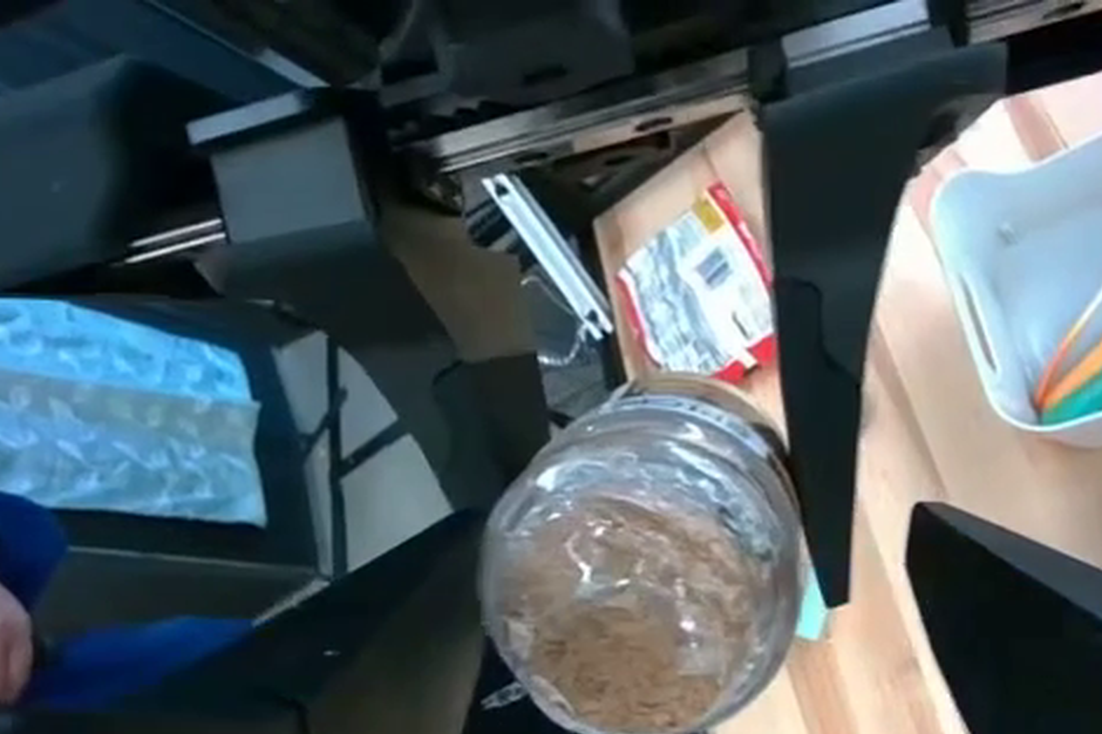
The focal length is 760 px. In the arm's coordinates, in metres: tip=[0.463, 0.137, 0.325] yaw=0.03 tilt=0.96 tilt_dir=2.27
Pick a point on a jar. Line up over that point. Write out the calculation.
Jar: at (641, 540)
Spot straight below the gripper: (716, 543)
Offset right in the picture ≈ 0.008 m (measured in the arm's xy plane; from this camera angle, the point appears left of the landing spot)
Offset up in the picture ≈ -0.004 m
Picture right, in the arm's axes = (cos(yaw), sin(yaw)) = (cos(0.03), sin(0.03)) = (1.000, 0.030)
Picture up, in the arm's axes = (-sin(yaw), cos(yaw)) = (-0.030, 1.000)
Move = offset right * picture right + offset up * picture up = 0.008 * (1.000, 0.030) + (-0.004) * (-0.030, 1.000) = (0.008, -0.004) m
Goal = tip + move = (0.463, 0.137) + (0.008, -0.004) = (0.471, 0.133) m
Length of the move = sqrt(0.008^2 + (-0.004)^2) = 0.009 m
Lined up to begin with (within 0.02 m)? 0.009 < 0.02, so yes
